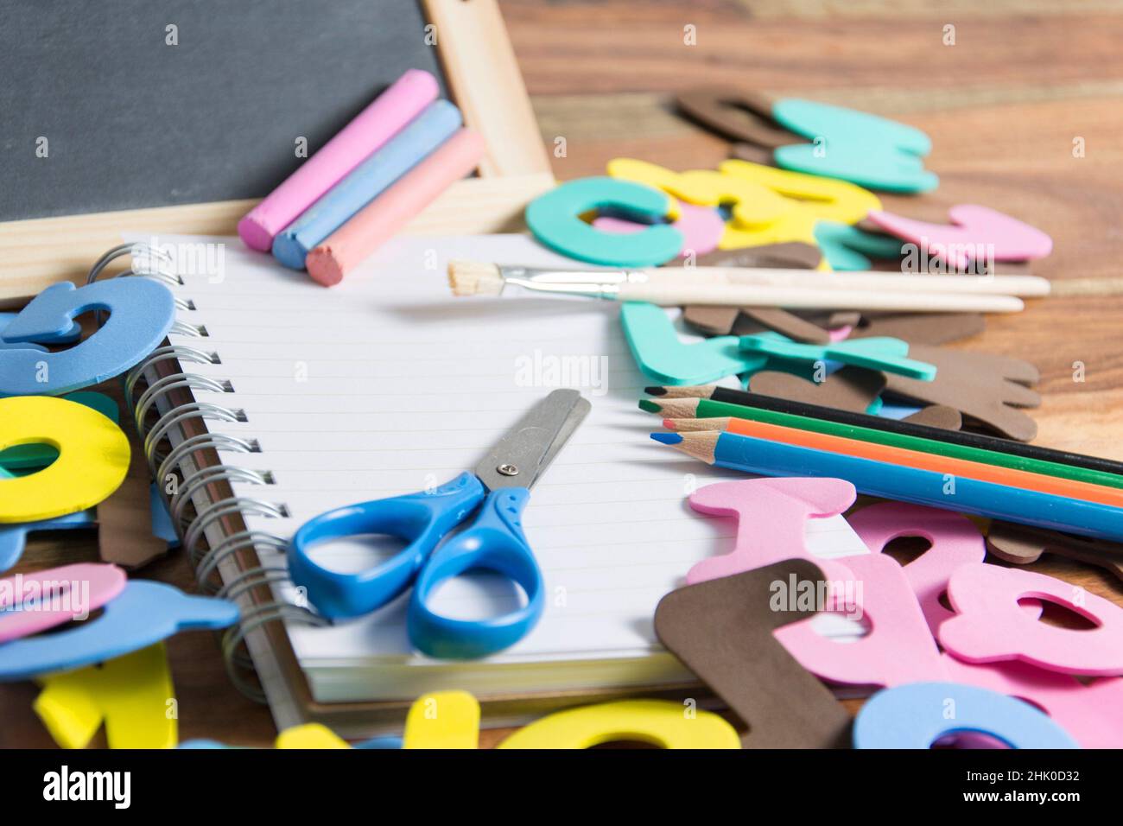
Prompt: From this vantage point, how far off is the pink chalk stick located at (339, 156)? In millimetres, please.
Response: Maybe 537 millimetres.

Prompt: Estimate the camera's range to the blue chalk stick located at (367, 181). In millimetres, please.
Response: Around 534 millimetres.

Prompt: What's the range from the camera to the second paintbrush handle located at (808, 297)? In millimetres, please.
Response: 521 millimetres or so.

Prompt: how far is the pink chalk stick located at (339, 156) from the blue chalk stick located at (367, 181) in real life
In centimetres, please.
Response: Around 1.2 centimetres, point to point.

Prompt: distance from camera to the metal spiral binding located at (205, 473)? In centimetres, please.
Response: Estimated at 43.7 centimetres.

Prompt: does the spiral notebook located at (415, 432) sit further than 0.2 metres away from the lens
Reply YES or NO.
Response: YES

